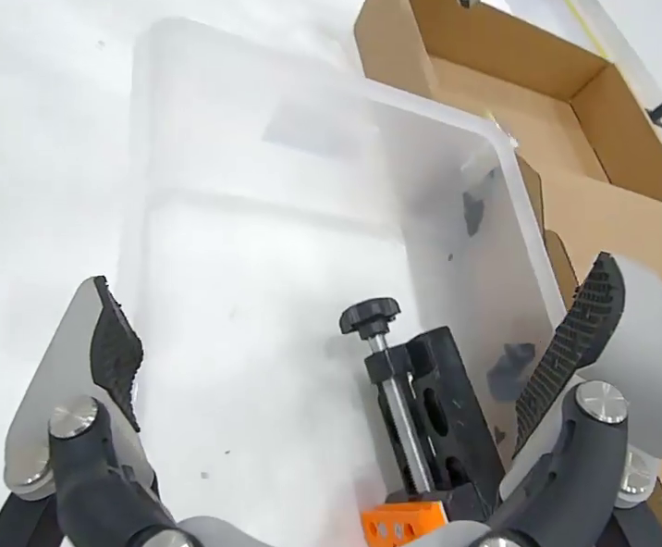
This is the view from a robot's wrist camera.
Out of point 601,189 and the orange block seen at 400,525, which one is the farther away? point 601,189
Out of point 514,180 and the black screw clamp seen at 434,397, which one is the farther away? point 514,180
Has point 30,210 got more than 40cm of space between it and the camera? no
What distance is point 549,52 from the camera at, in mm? 476
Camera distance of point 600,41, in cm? 263.2
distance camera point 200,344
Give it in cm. 22.9
